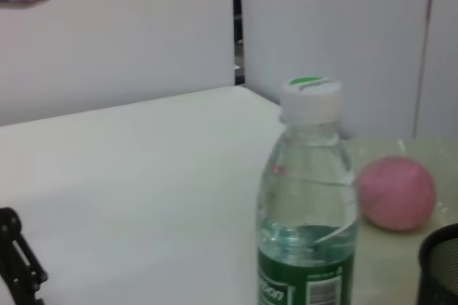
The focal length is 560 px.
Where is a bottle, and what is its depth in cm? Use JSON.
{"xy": [307, 210], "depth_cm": 30.9}
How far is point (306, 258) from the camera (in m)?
0.316
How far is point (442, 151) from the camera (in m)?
0.531
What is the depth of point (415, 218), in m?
0.472
